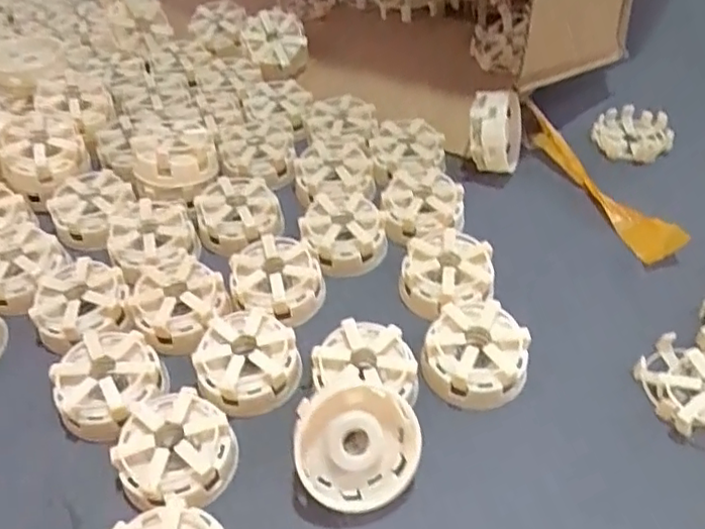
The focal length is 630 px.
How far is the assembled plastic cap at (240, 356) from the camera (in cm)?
41.0
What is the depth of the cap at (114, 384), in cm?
40.3
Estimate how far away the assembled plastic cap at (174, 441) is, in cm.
36.8
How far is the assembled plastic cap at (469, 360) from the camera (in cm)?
40.7
